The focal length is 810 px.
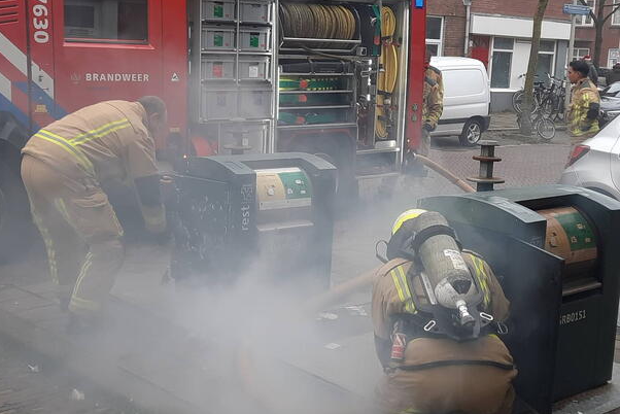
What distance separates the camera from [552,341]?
386 centimetres

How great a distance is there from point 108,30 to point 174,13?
0.64 meters

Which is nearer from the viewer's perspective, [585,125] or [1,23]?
[1,23]

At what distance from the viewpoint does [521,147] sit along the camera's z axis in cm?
1799

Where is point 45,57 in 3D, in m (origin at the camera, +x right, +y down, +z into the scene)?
(-2.27, -1.29, 7.00)

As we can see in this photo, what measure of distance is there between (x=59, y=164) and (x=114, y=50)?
2473 mm

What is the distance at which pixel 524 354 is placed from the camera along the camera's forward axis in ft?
13.0

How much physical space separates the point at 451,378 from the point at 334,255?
4.35m

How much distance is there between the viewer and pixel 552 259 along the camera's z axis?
3.74 metres

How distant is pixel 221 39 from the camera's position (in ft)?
26.7

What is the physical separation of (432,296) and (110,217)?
2.75m

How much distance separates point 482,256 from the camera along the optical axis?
13.1ft

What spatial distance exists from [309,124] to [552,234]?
17.5 ft

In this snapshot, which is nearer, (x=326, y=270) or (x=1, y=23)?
(x=326, y=270)

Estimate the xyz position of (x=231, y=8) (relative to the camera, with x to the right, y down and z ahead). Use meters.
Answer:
(-0.79, -1.99, 8.13)

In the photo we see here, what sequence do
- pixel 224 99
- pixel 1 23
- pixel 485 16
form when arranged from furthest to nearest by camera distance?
pixel 485 16 > pixel 224 99 > pixel 1 23

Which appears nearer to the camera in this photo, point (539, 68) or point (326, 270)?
point (326, 270)

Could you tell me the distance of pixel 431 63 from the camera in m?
16.3

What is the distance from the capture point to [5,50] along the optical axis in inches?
269

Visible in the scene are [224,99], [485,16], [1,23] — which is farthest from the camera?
[485,16]

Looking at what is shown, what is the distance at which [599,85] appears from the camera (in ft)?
90.8

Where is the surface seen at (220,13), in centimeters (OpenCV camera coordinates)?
(-89, -193, 808)

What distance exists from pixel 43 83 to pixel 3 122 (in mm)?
469
